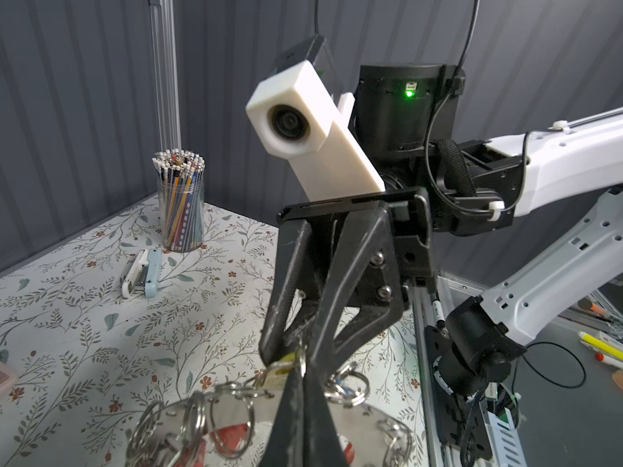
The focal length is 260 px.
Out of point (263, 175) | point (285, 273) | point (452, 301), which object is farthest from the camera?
point (263, 175)

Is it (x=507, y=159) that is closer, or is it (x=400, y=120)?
(x=400, y=120)

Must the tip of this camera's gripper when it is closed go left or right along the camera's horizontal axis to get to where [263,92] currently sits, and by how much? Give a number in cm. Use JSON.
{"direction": "left", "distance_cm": 1.9}

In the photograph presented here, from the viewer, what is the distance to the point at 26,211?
0.45 metres

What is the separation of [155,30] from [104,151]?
11.06 inches

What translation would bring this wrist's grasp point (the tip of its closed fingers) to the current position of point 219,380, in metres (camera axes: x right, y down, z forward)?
(-0.128, 0.146, 0.276)

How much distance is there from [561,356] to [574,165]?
519 mm

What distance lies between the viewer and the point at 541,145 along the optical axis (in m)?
0.24

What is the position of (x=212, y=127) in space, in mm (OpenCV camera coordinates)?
(-261, -260, 683)

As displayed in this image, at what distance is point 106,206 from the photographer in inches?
23.70

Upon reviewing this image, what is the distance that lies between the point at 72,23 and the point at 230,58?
0.28 m

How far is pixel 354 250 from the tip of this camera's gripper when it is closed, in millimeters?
65

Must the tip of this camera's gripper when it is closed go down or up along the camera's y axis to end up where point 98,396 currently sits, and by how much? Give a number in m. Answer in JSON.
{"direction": "down", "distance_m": 0.141}

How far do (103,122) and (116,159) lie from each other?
0.08 m

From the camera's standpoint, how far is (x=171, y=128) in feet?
2.26

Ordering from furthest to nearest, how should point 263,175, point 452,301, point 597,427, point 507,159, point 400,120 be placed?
point 263,175, point 452,301, point 597,427, point 507,159, point 400,120

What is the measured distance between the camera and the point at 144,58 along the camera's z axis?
0.58 meters

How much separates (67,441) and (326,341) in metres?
0.36

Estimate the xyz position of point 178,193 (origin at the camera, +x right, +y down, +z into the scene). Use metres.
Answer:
(-0.251, -0.070, 0.487)

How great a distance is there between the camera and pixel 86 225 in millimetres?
568

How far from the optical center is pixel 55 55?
42.5 cm

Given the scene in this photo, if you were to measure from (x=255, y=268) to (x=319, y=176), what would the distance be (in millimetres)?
431

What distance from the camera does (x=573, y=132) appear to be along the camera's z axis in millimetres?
252

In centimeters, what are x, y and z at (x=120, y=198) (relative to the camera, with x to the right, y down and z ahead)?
(-47.5, -8.1, 63.5)

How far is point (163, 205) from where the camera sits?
1.669 ft

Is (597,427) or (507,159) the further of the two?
(597,427)

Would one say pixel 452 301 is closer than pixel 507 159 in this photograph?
No
